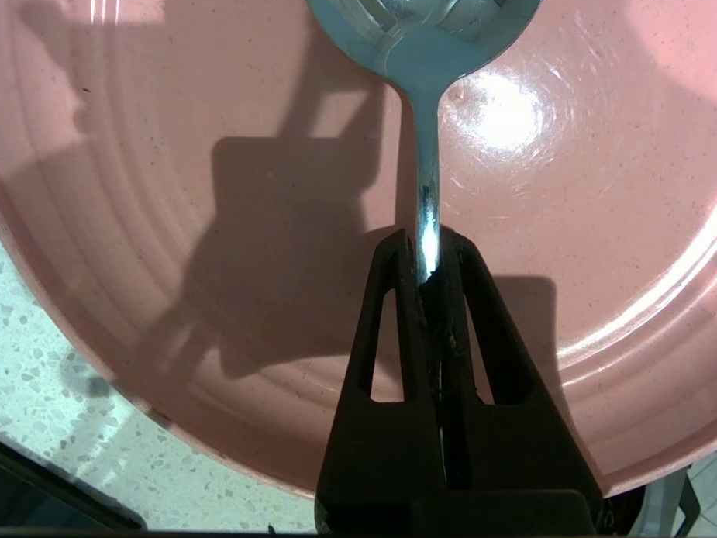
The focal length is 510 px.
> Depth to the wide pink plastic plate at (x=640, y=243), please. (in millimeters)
Approximately 136 mm
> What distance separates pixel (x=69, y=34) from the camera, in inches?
Approximately 5 in
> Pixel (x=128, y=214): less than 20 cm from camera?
Yes
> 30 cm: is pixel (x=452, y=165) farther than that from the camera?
No
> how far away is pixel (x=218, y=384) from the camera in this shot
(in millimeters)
Approximately 133 mm
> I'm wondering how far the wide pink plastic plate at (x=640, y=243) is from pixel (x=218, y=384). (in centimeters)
Approximately 12 cm
